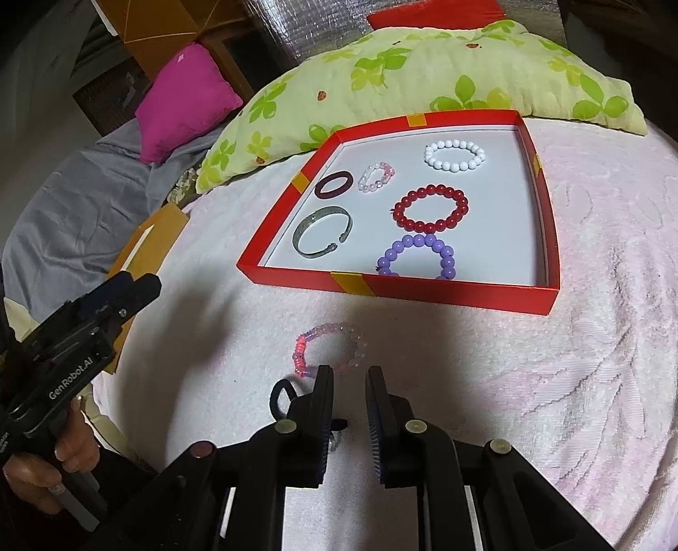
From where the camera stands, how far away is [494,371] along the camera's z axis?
0.136 m

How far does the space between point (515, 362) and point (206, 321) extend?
0.293 meters

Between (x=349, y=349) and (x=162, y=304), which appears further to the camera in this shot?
(x=162, y=304)

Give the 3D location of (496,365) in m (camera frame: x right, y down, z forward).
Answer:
(0.093, 0.051, 0.138)

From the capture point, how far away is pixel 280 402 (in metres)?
0.184

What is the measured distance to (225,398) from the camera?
0.684 ft

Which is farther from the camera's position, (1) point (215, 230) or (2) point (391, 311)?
(1) point (215, 230)

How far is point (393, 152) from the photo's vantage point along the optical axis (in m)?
0.318

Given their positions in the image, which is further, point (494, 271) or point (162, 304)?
point (162, 304)

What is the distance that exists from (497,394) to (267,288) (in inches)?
8.67

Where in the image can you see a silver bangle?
(322,234)

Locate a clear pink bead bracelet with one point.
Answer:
(328, 349)

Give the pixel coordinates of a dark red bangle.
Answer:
(333, 184)

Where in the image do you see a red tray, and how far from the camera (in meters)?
[429, 293], 0.172 meters

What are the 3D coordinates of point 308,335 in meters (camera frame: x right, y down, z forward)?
(-0.024, 0.045, 0.207)

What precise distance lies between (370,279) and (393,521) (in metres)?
0.155

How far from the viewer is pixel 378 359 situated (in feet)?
0.571

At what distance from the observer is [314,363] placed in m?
0.193

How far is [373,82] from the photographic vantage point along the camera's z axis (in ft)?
1.146

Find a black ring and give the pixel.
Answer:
[283,395]

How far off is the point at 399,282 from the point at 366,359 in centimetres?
5.6

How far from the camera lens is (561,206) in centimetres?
18.1
